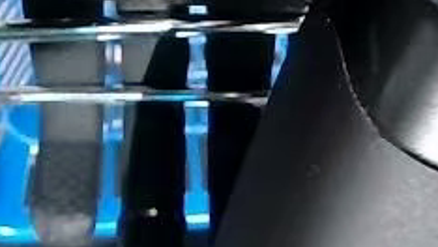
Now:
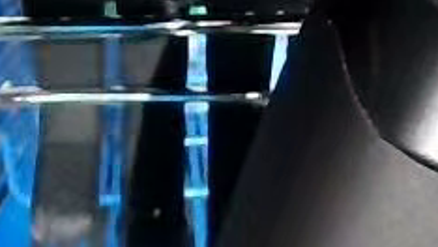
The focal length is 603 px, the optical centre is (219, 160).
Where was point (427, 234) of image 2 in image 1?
moved
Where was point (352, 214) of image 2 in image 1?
moved
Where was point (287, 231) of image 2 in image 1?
on the gripper
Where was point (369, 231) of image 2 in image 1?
moved
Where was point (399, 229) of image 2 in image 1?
moved
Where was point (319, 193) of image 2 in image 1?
on the gripper
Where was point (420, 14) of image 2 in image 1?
on the gripper
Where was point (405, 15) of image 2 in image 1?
on the gripper
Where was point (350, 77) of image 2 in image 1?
on the gripper
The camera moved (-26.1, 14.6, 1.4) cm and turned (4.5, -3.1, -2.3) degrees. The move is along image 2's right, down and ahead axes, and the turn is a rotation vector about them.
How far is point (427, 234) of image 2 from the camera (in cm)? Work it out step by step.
Same point in image 1: it moved, so can't triangulate
Depth ≈ 6.5 cm
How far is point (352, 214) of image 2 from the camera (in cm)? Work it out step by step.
Same point in image 1: it moved, so can't triangulate
Depth ≈ 6.6 cm
